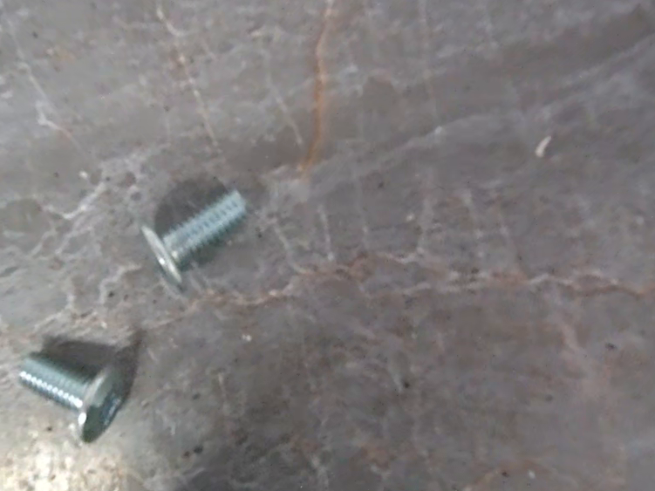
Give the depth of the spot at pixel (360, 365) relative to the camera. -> 9.5 cm.
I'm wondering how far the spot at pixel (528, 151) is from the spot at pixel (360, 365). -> 4.0 cm.
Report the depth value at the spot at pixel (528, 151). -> 9.4 cm.
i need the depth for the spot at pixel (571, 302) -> 9.7 cm.
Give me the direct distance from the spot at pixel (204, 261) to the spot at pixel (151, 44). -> 3.2 cm.
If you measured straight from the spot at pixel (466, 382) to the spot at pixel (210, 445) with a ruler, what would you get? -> 4.2 cm.
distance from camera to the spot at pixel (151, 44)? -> 8.7 cm.
